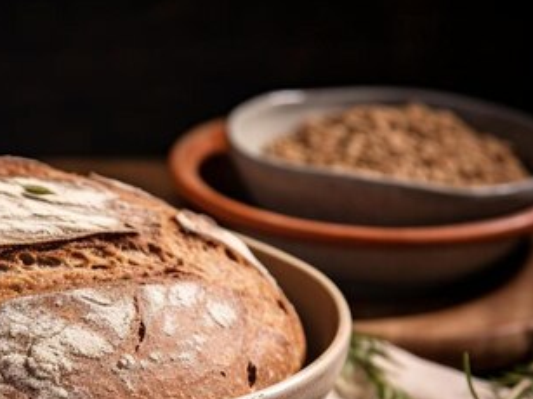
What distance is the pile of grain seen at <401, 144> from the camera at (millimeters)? In camera coordinates, the pile of grain seen at <401, 144> has a depth of 1184 millimeters.
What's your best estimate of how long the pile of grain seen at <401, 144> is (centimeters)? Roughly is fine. At full length, the pile of grain seen at <401, 144> measures close to 14 centimeters.
